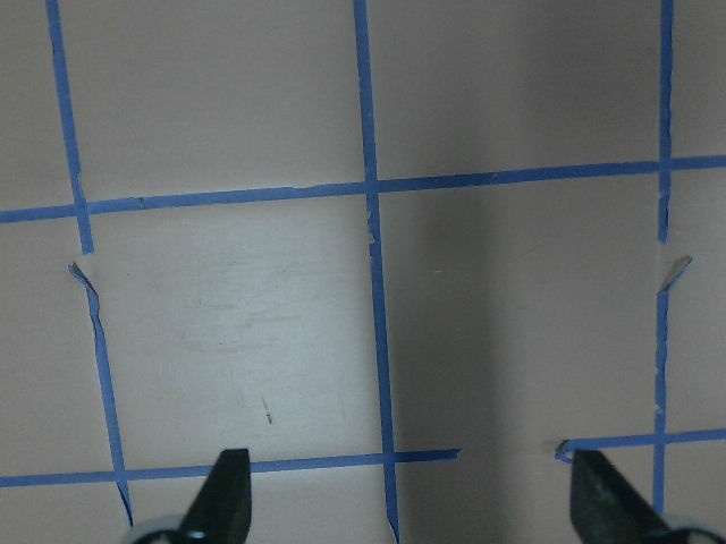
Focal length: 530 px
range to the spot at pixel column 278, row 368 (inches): 18.0
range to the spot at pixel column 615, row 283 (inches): 17.6
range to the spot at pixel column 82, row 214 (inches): 17.2
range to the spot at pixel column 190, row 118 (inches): 16.7
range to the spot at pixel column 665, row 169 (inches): 17.0
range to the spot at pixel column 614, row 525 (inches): 4.7
